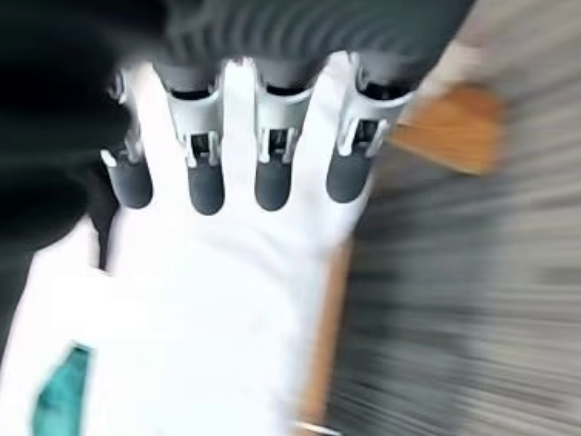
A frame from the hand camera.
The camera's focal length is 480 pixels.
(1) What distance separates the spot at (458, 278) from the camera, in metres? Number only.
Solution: 0.895
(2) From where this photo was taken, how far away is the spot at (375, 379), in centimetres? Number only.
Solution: 97.2
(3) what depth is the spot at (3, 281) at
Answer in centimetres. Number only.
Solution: 6.5
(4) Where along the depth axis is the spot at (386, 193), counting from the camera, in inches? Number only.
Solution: 44.5
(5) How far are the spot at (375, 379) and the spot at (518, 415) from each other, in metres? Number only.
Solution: 0.291
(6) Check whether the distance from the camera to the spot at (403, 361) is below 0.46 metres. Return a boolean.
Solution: false
